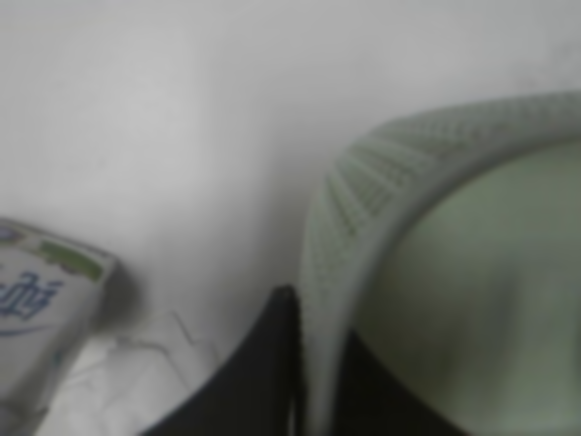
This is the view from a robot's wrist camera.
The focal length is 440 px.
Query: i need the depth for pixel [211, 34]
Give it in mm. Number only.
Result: 186
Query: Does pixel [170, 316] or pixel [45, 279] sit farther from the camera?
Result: pixel [170, 316]
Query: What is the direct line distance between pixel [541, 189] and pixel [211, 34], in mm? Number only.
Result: 141
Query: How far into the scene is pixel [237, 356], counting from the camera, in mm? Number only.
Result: 84
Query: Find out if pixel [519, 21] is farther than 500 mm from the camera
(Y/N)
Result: N.
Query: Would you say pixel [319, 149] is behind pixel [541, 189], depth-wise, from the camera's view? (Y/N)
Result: Y.
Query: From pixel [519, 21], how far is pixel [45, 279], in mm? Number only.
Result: 215
